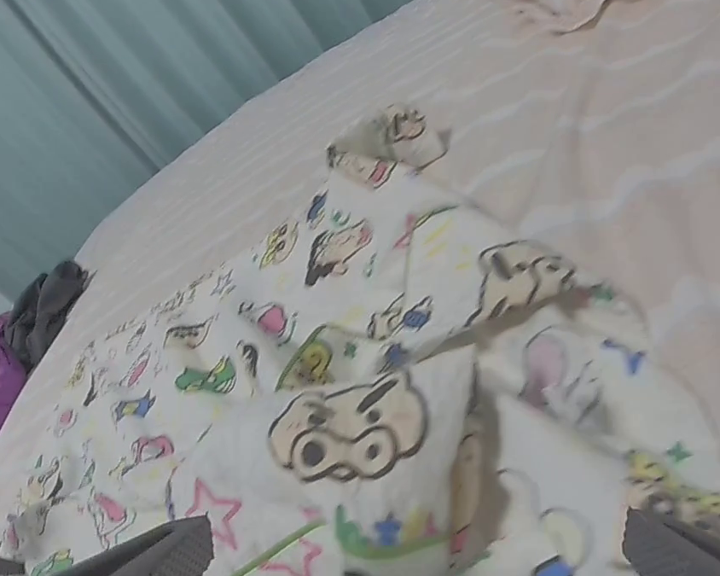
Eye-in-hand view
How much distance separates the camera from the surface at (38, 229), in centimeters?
It's roughly 201.3 cm from the lens.
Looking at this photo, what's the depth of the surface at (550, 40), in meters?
0.376 m or so.
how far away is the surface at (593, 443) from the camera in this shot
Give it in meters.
I'd estimate 0.117 m.
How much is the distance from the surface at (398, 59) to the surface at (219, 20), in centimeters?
Roughly 115.3 cm in a straight line.
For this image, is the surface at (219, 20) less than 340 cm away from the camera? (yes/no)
yes
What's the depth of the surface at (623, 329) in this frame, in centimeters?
That's 14.5 cm.
